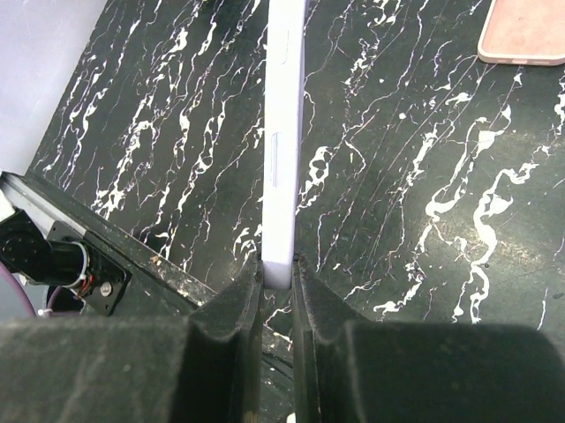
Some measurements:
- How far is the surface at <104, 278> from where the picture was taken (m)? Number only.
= 0.478
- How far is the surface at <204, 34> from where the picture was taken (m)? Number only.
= 0.497
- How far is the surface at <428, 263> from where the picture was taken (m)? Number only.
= 0.310
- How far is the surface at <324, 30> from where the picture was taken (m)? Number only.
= 0.410
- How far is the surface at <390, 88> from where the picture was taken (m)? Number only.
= 0.359
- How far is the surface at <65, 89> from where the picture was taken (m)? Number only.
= 0.629
